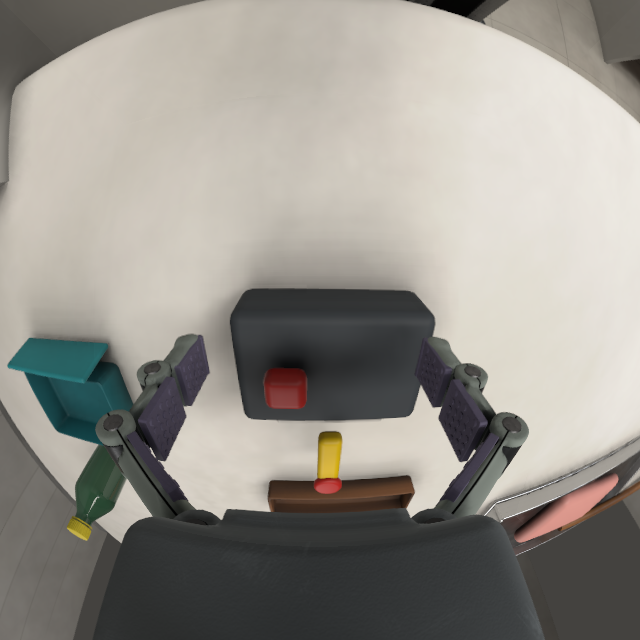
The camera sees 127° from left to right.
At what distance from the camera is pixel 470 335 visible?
232 millimetres

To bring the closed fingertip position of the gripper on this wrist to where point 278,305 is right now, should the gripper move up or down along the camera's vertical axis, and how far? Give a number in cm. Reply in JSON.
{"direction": "up", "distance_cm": 2.6}

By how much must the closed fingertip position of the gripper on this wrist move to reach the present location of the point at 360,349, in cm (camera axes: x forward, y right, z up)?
(3.6, 2.8, -0.1)

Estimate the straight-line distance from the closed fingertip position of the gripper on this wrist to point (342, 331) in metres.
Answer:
0.04

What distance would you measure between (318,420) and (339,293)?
9.3 centimetres

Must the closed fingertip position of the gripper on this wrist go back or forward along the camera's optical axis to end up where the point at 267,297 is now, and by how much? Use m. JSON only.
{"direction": "forward", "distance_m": 0.046}

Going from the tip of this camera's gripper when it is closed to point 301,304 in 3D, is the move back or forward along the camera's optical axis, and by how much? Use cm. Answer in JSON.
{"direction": "forward", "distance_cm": 3.7}

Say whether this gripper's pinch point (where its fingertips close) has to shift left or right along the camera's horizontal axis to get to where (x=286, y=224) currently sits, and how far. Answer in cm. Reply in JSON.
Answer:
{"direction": "left", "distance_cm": 1.9}

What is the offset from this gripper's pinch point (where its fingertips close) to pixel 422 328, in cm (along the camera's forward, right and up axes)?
(3.1, 6.6, 1.2)

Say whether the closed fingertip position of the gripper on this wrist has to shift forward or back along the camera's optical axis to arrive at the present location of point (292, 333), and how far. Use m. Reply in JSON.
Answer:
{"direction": "forward", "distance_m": 0.030}

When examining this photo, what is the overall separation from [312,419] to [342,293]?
0.304 ft

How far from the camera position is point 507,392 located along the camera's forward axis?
267mm

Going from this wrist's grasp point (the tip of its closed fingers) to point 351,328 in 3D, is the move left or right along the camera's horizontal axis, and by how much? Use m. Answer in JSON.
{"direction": "right", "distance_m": 0.022}

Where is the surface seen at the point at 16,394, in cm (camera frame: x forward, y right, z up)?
(26.2, -48.0, -11.8)

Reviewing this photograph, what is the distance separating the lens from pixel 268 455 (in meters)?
0.29

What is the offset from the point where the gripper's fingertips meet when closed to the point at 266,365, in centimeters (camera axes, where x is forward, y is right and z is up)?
(3.9, -3.0, -1.1)

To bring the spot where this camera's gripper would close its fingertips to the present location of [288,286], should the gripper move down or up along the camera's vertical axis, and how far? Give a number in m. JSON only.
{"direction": "up", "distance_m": 0.042}

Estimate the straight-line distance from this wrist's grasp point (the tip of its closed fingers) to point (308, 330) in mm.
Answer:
31

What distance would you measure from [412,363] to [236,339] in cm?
11.3

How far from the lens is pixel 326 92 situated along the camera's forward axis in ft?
0.49
